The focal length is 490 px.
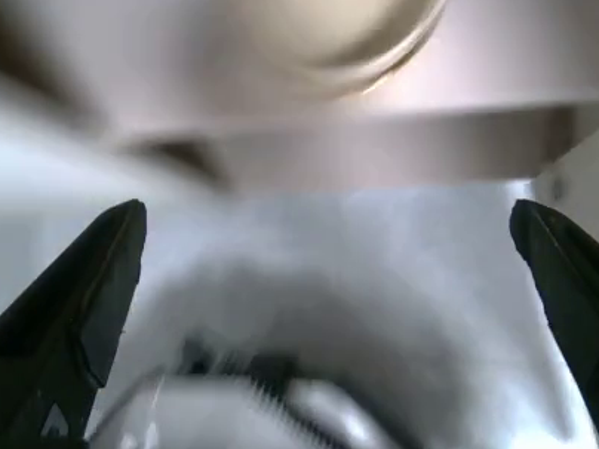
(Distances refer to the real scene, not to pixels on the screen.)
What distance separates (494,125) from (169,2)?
373mm

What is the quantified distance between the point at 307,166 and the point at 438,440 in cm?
44.4

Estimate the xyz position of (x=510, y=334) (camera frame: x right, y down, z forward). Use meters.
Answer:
(0.304, 0.158, 0.703)

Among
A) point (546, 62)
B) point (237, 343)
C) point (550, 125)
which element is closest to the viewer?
point (546, 62)

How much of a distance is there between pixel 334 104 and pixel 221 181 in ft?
0.999

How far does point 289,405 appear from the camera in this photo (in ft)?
1.692

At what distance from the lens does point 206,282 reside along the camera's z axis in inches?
31.88

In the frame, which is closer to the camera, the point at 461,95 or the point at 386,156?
the point at 461,95

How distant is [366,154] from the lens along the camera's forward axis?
1.893 feet

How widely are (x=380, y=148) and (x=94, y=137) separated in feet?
1.050

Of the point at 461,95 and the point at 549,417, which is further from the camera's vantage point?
the point at 549,417

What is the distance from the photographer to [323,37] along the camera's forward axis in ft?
1.078

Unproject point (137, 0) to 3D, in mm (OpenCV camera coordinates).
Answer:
(-116, -160, 345)

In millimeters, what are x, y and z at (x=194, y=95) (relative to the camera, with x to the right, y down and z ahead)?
(-75, -93, 349)

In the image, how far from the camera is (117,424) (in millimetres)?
570

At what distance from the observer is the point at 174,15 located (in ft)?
1.120

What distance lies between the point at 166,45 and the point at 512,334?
60.8 centimetres

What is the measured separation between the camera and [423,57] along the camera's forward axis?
0.331 meters

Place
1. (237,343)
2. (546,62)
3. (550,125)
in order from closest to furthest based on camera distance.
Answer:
(546,62)
(550,125)
(237,343)

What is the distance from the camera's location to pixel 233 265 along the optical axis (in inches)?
31.53

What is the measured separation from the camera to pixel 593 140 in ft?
1.440

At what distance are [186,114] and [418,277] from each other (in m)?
0.494

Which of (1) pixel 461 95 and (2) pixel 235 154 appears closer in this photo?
(1) pixel 461 95
